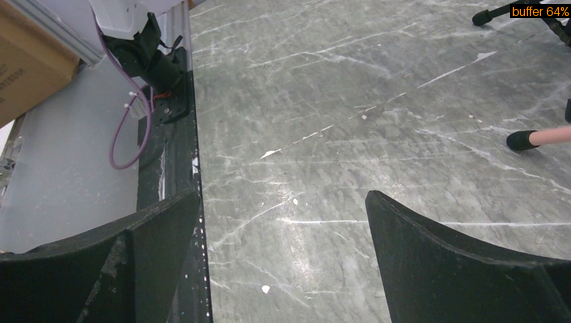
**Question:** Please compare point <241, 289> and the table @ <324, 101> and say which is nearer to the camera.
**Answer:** point <241, 289>

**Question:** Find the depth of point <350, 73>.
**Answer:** 42.7cm

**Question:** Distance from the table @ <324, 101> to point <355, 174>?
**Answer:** 12.9cm

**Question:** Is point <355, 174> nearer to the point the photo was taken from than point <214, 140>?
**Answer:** yes

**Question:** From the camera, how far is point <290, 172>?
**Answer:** 39.1cm

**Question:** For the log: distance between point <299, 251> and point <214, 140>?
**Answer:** 23.4cm

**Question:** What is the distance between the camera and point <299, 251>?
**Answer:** 33.7cm

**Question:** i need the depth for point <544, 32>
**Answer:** 33.9cm

